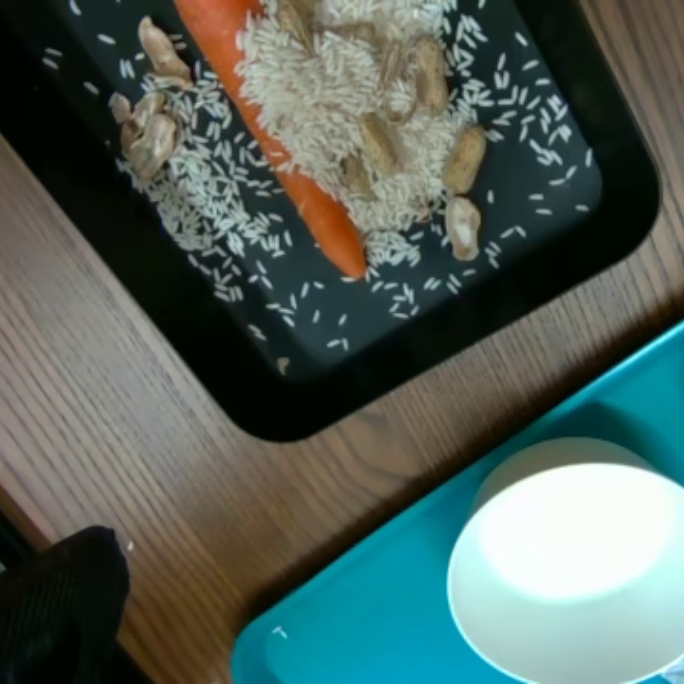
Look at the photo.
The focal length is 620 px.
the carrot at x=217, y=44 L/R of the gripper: left
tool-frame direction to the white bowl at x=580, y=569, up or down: down
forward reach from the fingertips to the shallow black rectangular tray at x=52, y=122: 18.0 cm
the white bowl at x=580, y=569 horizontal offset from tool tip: 8.0 cm to the right
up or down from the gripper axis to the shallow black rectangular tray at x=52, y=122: up
